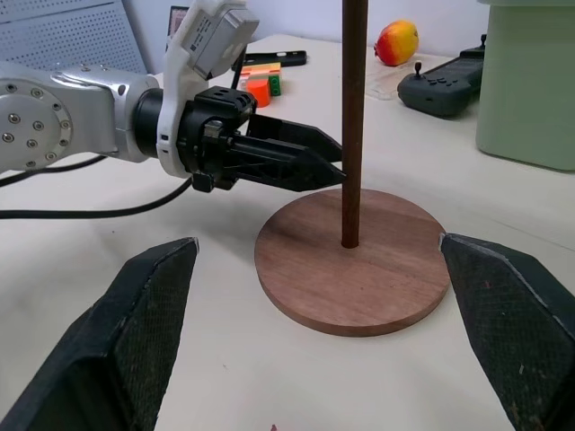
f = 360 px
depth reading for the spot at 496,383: 7.6cm
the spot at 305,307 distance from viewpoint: 21.8cm
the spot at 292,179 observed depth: 22.0cm
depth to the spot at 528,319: 6.6cm
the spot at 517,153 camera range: 33.8cm
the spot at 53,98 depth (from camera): 21.0cm
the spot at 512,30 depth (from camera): 27.8cm
